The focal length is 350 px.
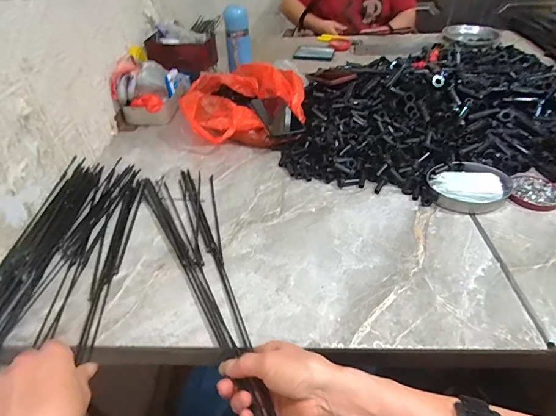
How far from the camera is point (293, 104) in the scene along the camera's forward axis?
75.7cm

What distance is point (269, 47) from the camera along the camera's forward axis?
1.27 metres

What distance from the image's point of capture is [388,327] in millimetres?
420

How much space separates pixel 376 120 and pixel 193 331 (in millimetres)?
538

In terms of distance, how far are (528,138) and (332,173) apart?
1.242 feet

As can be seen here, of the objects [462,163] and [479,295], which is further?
[462,163]

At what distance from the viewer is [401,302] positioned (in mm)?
444

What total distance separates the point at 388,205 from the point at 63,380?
1.615 ft

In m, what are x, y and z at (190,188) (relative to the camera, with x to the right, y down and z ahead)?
(-0.158, -0.036, 0.628)

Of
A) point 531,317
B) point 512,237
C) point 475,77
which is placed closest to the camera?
point 531,317

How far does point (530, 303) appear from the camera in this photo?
1.432ft

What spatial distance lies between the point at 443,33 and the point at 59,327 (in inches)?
51.91

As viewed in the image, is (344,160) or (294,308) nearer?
(294,308)

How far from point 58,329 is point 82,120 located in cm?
41.0

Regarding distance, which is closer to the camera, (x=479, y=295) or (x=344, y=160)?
(x=479, y=295)

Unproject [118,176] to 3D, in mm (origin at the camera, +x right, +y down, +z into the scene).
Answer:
(-304, -60, 662)

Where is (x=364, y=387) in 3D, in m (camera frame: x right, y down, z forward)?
(0.078, 0.162, 0.315)

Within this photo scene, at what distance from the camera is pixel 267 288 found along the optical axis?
1.523ft

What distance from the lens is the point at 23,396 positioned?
279 millimetres

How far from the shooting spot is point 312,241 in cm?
52.1

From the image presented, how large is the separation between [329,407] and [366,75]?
732 millimetres

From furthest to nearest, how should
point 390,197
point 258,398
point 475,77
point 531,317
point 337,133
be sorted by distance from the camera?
point 475,77, point 337,133, point 390,197, point 531,317, point 258,398

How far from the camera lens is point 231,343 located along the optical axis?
403mm
